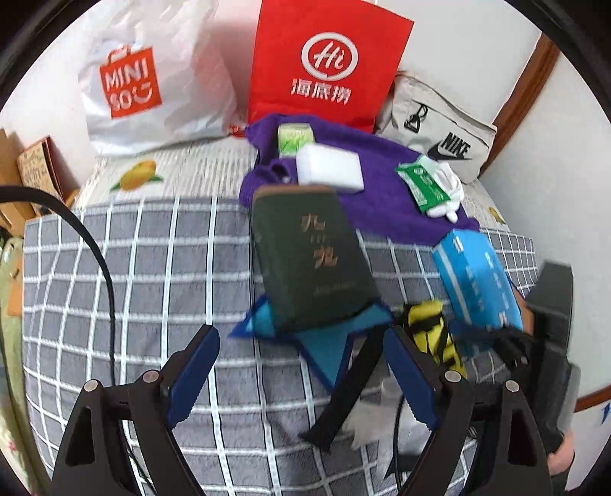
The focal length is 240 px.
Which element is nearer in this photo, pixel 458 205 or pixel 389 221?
pixel 389 221

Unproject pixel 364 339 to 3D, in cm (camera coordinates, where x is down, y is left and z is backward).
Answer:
(7.2, -6.1, -21.6)

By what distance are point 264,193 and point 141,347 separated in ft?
0.585

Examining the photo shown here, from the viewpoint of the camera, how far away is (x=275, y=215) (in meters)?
0.187

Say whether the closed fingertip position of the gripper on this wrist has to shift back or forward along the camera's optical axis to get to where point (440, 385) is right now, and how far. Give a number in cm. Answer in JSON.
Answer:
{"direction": "back", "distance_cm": 6.7}

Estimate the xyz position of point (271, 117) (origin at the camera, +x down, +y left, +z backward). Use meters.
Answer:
(-0.239, 0.049, -0.324)

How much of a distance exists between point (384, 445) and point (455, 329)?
140 millimetres

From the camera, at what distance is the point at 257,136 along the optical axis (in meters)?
0.294

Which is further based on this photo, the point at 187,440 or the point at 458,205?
the point at 458,205

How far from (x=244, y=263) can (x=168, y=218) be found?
0.324ft

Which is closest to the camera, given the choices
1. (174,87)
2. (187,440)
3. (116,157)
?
(187,440)

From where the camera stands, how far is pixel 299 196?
203 mm

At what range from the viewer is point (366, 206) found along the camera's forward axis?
9.99 inches

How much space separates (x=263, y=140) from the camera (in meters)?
0.283

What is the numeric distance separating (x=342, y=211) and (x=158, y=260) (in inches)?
7.27

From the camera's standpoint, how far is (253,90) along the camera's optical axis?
0.300 metres

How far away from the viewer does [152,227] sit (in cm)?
21.0

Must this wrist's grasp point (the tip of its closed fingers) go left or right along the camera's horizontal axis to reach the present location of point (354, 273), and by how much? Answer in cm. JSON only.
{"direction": "right", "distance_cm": 4.0}

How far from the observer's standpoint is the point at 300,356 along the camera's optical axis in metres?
0.196

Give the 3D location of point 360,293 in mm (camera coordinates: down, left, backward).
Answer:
(21, -44, -169)

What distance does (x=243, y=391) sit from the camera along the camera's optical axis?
6.51 inches

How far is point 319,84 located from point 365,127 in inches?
4.74

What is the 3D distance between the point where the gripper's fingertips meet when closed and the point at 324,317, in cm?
4.0

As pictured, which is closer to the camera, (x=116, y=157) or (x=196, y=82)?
(x=196, y=82)

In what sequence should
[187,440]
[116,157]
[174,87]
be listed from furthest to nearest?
[116,157] > [174,87] > [187,440]

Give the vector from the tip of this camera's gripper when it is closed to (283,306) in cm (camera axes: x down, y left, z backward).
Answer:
(-0.7, 1.2, -2.6)

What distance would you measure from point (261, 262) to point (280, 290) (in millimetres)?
50
